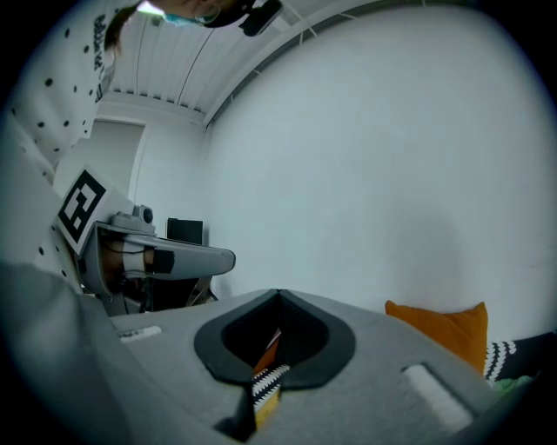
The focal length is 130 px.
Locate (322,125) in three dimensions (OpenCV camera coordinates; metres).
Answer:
(0.207, -0.473, 0.527)

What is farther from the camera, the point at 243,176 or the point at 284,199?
the point at 243,176

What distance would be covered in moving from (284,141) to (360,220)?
1.969ft

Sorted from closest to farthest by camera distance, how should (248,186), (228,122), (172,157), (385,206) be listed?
(385,206) → (248,186) → (228,122) → (172,157)

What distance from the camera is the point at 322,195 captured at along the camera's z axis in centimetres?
53.4

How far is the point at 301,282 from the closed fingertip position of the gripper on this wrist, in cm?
54.0

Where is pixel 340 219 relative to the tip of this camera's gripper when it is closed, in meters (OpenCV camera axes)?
(0.243, -0.072, 0.371)

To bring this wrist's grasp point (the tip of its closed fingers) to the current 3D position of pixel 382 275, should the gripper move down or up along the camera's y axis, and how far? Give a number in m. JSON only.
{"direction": "down", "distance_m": 0.120}

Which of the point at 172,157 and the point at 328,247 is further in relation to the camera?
the point at 172,157

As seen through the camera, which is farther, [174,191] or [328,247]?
[174,191]

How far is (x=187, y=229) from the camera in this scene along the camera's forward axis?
1334 mm

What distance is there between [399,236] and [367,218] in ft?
0.40

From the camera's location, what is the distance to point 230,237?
1.09m

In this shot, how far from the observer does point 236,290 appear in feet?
3.37

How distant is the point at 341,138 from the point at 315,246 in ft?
1.56

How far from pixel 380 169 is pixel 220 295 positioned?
5.524 ft

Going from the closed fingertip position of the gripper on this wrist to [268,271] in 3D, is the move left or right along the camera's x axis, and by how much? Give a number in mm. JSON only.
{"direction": "left", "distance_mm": 54}

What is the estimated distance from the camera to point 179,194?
1614 millimetres

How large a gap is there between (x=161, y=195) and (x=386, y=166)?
2.27m

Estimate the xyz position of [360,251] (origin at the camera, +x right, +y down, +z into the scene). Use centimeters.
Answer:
(29.0, 9.6, 42.0)

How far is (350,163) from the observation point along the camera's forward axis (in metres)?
0.45

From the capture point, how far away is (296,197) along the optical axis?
62.7 centimetres

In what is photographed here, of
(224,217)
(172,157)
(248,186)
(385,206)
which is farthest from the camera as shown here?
(172,157)

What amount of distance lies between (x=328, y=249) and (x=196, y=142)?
244.0cm

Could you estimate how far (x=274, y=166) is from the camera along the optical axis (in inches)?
29.17

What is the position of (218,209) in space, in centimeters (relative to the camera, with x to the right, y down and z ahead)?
(-61.8, -15.1, 128.7)

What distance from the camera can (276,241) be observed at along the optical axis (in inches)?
27.94
